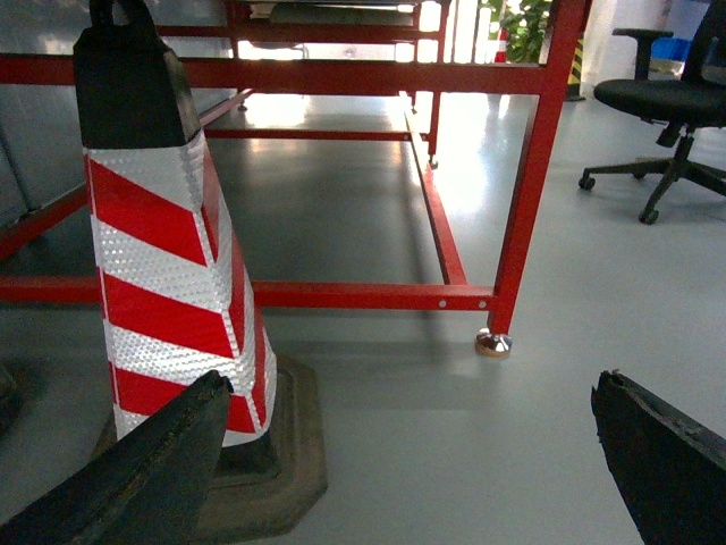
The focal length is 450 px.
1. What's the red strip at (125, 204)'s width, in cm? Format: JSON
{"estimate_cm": 5.4}
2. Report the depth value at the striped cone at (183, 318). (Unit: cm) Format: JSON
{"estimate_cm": 55.5}
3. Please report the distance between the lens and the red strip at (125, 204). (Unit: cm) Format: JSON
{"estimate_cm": 49.0}
